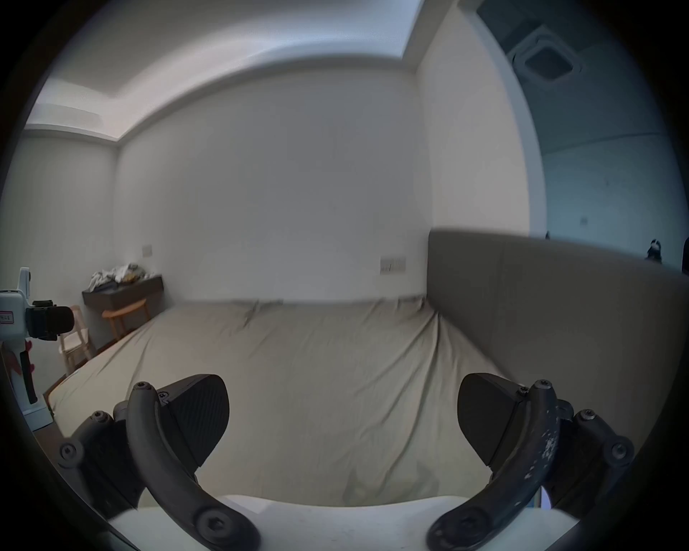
lens-to-pixel [326, 154] distance ... 119.2 cm
viewer distance to pixel [173, 318] ... 107.1 cm
pixel [338, 227] behind pixel [380, 403] (depth) ... 77.0 cm
measured depth of pixel [239, 298] ... 141.8 cm
